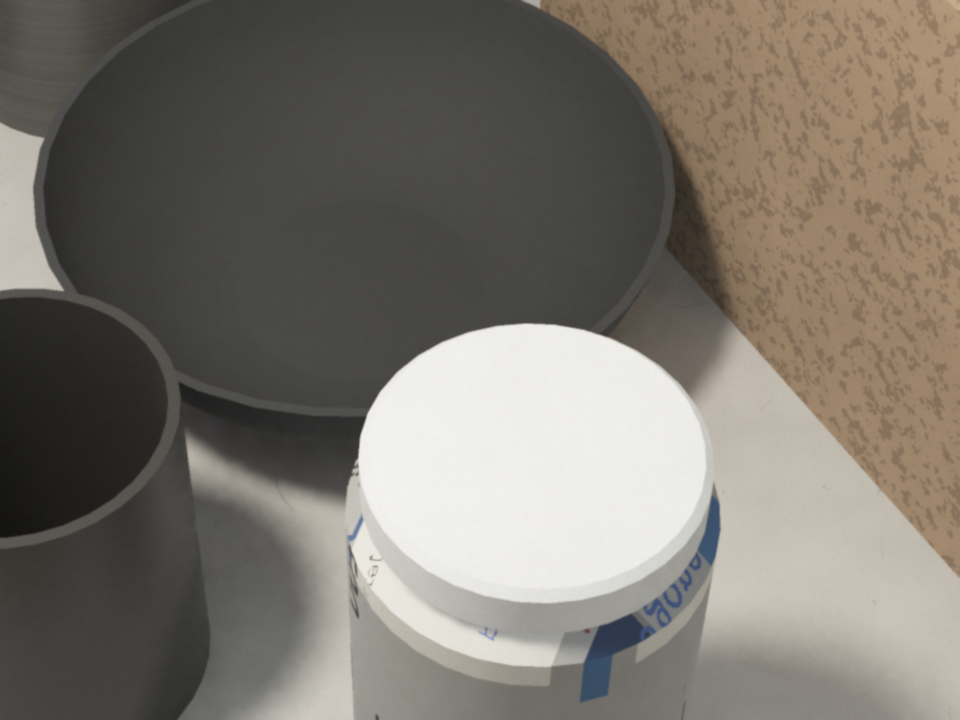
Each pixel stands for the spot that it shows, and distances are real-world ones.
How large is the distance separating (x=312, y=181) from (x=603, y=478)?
28.4 centimetres

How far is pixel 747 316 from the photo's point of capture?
26.22 inches

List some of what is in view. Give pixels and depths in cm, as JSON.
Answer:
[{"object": "bowl", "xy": [349, 193], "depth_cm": 70.4}]

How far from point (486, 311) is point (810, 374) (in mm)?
102

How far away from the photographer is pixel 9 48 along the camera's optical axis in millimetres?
698

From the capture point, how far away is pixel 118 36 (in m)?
0.69

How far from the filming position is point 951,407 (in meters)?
0.58

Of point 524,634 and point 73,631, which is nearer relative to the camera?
point 524,634

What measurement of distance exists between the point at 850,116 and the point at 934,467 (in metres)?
0.10

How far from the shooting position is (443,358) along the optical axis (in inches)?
18.39

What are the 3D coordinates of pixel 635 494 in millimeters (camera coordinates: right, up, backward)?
(32, -28, -444)

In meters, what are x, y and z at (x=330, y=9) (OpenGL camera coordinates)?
(-0.049, 0.115, -0.705)

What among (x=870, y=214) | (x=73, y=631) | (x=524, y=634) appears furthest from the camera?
(x=870, y=214)

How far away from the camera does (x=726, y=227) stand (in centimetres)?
65.6

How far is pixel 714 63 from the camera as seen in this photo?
0.62 meters

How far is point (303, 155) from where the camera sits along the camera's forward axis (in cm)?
70.8

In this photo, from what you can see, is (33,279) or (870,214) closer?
(870,214)

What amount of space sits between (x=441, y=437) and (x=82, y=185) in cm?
24.5
